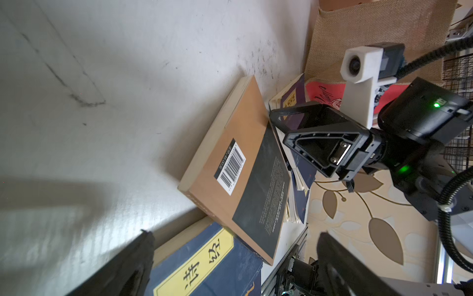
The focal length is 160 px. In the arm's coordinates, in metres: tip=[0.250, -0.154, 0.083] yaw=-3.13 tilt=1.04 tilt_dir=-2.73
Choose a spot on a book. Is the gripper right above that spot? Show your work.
Book: pixel (235, 178)
Where the gripper would land: (163, 208)
Gap right in the image ≈ 0.059 m
Gap up in the image ≈ 0.013 m
Image right, in the arm's axes = (cos(yaw), sin(yaw)) = (cos(-3.13), sin(-3.13)) = (-1.000, -0.012)
Image up, in the arm's axes = (-sin(yaw), cos(yaw)) = (0.012, -1.000)
Move = gap right × image right + gap up × image up = 0.059 × (-1.000, -0.012) + 0.013 × (0.012, -1.000) = (-0.059, -0.014) m
Target = tip + move = (0.250, -0.154) + (-0.059, -0.014) = (0.191, -0.168) m
Length of the move = √((-0.059)² + (-0.014)²) = 0.061 m
Lined up (within 0.02 m)? 0.061 ≥ 0.02, so no
